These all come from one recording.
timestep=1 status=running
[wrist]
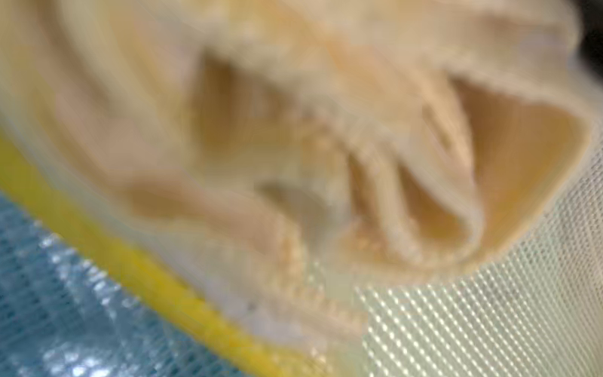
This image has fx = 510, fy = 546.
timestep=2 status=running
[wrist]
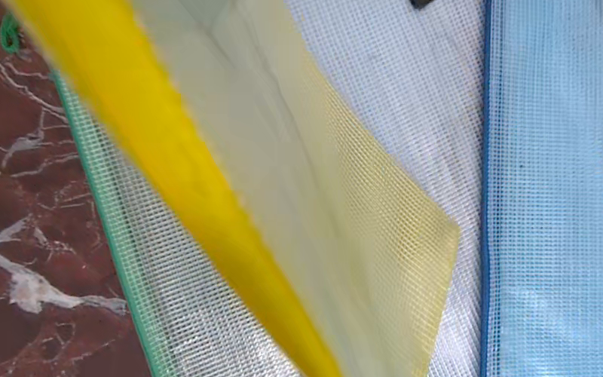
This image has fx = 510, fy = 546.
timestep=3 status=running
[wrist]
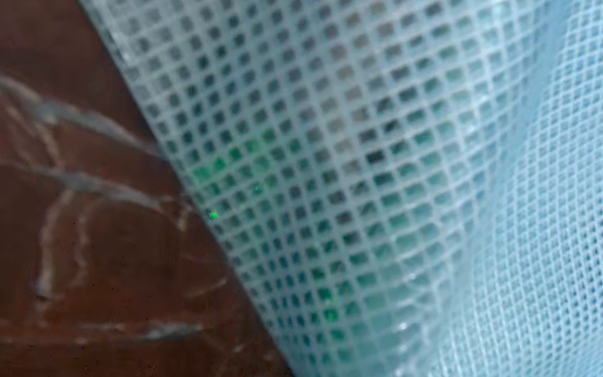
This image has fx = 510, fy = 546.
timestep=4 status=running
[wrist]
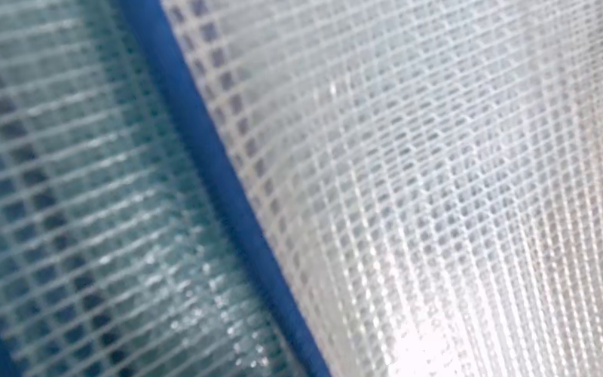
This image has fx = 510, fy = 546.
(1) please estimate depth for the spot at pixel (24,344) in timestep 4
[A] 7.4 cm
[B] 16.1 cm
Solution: A
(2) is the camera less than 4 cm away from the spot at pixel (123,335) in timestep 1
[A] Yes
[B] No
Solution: B
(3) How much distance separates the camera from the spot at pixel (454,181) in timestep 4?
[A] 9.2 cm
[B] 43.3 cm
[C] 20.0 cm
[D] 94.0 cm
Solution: A
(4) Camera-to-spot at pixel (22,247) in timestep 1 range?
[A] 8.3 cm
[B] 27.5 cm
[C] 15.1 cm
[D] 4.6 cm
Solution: A
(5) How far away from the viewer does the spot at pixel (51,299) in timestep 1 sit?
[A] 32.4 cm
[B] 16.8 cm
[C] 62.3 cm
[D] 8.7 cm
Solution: D
